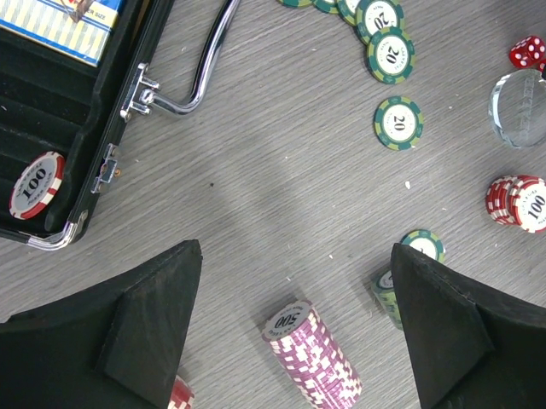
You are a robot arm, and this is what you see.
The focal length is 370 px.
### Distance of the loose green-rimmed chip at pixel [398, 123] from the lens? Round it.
11 in

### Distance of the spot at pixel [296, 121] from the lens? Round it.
10 in

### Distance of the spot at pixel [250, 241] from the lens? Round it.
10 in

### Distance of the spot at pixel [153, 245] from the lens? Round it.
10 in

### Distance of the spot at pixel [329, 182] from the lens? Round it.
10 in

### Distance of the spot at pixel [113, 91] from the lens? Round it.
8 in

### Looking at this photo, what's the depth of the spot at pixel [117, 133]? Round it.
9 in

